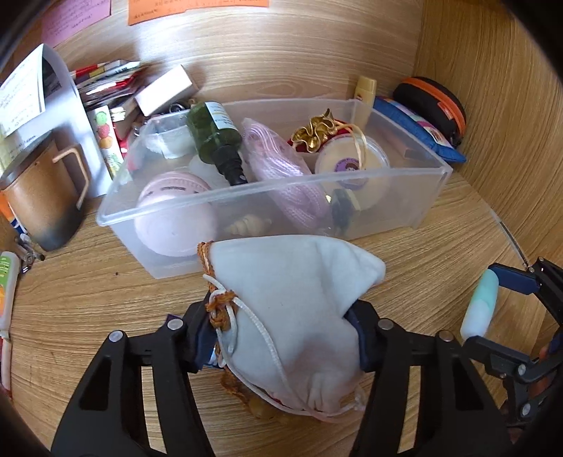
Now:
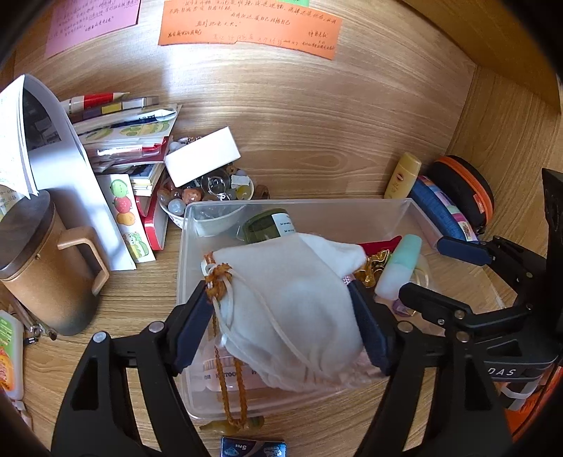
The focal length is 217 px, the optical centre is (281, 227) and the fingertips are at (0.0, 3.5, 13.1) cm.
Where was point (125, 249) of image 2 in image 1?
[105, 170]
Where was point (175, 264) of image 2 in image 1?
[147, 181]
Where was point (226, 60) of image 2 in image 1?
[180, 24]
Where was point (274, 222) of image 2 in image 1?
[208, 110]
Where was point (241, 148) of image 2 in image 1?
[202, 88]
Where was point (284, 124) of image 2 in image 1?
[235, 63]
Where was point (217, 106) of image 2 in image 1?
[178, 59]
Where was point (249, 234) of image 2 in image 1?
[195, 130]
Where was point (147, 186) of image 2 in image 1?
[121, 112]
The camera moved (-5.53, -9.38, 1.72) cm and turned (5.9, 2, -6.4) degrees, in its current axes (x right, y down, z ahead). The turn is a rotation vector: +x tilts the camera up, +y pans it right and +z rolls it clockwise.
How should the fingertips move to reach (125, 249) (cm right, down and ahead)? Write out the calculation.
In image 1: (105, 170)
Lens distortion: too large to triangulate
Depth by eye ≈ 17.2 cm
Right of the camera ≈ -15.4 cm
Down from the camera ≈ 2.1 cm
From the fingertips = (right, down, depth) - fingertips = (-15.4, 2.1, 17.2) - (0.0, 3.5, 13.1) = (-15.4, -1.4, 4.1) cm
If I closed now, would that point be between the fingertips? no
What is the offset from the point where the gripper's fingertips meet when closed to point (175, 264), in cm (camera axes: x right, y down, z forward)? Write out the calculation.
In image 1: (147, 181)
Lens distortion: too large to triangulate
Depth by eye ≈ 20.9 cm
Right of the camera ≈ -11.4 cm
Down from the camera ≈ 3.9 cm
From the fingertips = (right, down, depth) - fingertips = (-11.4, 3.9, 20.9) - (0.0, 3.5, 13.1) = (-11.4, 0.4, 7.8) cm
If I closed now, would that point be between the fingertips? no
